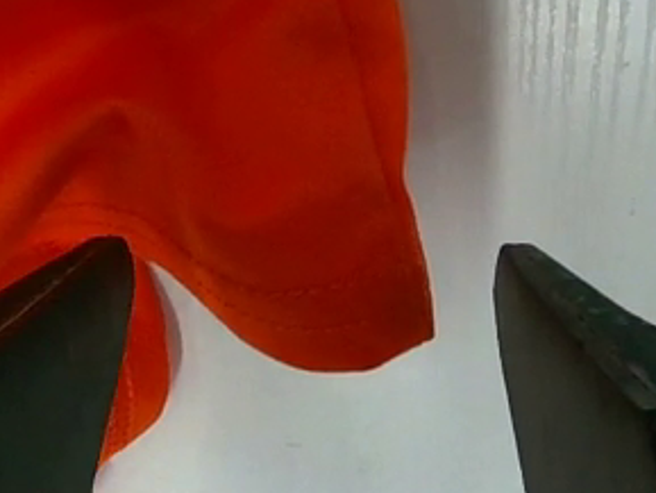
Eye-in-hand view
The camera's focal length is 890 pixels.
<question>how far is it the surface at x=287, y=82 to the surface at x=175, y=21
[A] 21 millimeters
[B] 41 millimeters
[C] 82 millimeters
[D] 10 millimeters</question>
<answer>A</answer>
<question>how far is it the surface at x=69, y=382 to the surface at x=289, y=410
[A] 104 millimeters
[B] 153 millimeters</question>
<answer>A</answer>
<question>how far is it the surface at x=432, y=69 to the surface at x=382, y=30
[A] 9 millimeters
[B] 17 millimeters
[C] 32 millimeters
[D] 5 millimeters</question>
<answer>C</answer>
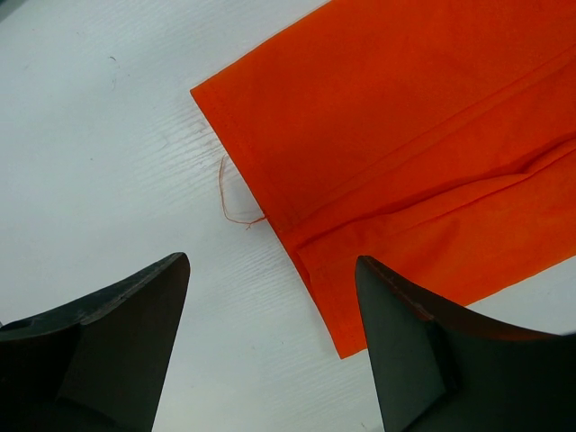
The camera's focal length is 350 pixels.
<question>how far is it the orange t-shirt at pixel x=405, y=135 to the surface at x=330, y=311
[A] 563 millimeters
[B] 1108 millimeters
[C] 286 millimeters
[D] 146 millimeters</question>
<answer>D</answer>
<question>how far is it the surface at x=29, y=106 to the surface at x=355, y=252
[A] 184 millimeters
[B] 376 millimeters
[C] 263 millimeters
[D] 539 millimeters</question>
<answer>C</answer>
<question>how far is it the surface at x=261, y=65 to the surface at x=114, y=184
[A] 209 millimeters
[B] 141 millimeters</question>
<answer>B</answer>
